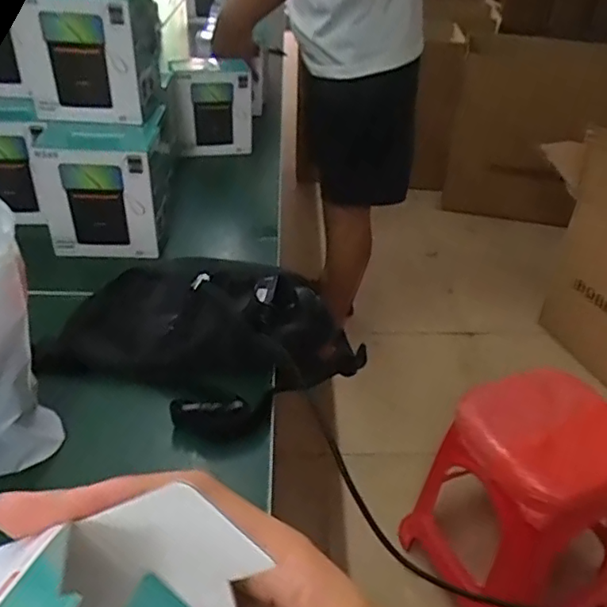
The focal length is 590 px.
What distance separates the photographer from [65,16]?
69.6cm

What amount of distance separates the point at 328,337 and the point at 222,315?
0.111 m

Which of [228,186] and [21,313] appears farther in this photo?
[228,186]

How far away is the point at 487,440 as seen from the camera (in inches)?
38.29

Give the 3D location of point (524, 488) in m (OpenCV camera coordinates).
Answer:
(0.342, 0.286, 0.900)

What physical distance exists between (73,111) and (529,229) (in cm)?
205.0

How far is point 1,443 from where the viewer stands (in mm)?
479

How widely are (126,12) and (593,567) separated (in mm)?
1259

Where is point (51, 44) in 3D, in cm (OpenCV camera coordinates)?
(-29.7, -30.5, 71.5)

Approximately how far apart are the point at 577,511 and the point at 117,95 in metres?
0.910

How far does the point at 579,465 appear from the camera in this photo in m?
0.929

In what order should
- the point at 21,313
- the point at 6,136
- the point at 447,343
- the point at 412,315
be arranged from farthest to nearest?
the point at 412,315, the point at 447,343, the point at 6,136, the point at 21,313

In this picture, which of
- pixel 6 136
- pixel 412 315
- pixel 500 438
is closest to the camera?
pixel 6 136

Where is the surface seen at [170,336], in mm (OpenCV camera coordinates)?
(-135, 34, 611)

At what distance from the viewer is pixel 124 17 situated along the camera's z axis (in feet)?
2.274

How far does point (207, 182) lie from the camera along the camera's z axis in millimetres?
1047

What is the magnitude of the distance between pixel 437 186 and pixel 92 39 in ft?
6.809

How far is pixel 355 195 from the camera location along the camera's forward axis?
1.852 meters

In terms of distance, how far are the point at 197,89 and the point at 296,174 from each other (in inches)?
64.67

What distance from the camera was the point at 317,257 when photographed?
2.298 metres

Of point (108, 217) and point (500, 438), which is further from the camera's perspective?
point (500, 438)

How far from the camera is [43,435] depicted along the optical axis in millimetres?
508

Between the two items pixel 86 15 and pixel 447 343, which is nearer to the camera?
pixel 86 15
